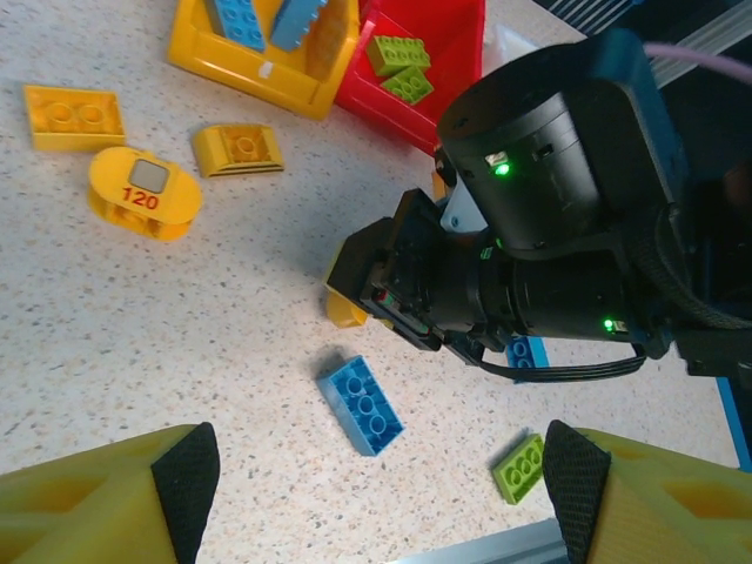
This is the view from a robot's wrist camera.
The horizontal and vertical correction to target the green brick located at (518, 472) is 5 inches right and 10 inches down.
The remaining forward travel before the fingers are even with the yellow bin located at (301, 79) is 12 inches.
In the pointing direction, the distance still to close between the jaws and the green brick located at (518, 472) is 8 inches.
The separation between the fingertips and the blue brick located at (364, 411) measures 9 inches.
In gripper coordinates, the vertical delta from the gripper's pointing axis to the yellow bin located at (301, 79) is 2 inches up.
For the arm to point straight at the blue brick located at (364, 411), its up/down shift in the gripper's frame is 6 inches down.
